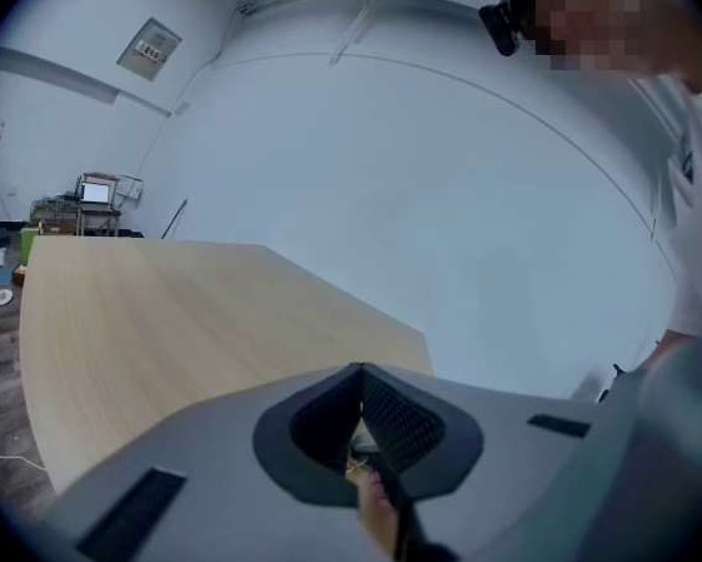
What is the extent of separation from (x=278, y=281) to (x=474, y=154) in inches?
41.87

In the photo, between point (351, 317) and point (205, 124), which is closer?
point (351, 317)

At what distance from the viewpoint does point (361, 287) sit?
3.025 feet

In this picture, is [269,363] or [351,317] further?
[351,317]

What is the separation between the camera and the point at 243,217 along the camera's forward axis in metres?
1.055

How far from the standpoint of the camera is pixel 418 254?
834mm

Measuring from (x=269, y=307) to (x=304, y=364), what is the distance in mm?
209

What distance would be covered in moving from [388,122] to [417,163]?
286mm

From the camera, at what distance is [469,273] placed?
78.4 cm

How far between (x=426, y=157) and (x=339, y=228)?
1.817 ft

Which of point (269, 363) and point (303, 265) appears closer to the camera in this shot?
point (269, 363)

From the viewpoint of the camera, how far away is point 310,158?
0.902 metres

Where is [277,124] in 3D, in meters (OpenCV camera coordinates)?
(-0.474, -0.976, 0.927)

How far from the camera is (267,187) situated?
98.9 centimetres

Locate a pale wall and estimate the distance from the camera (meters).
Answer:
[432,199], 0.785 meters

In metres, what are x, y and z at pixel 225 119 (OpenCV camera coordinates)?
(-0.991, -1.238, 1.024)

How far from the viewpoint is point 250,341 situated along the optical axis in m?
0.348

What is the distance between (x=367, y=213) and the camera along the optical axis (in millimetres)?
869
